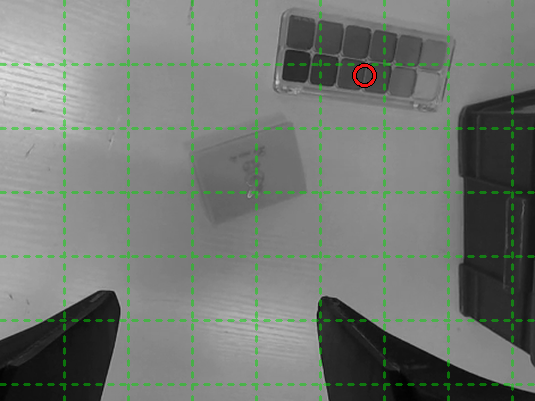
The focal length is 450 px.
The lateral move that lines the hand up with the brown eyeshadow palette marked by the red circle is 4in to the right.
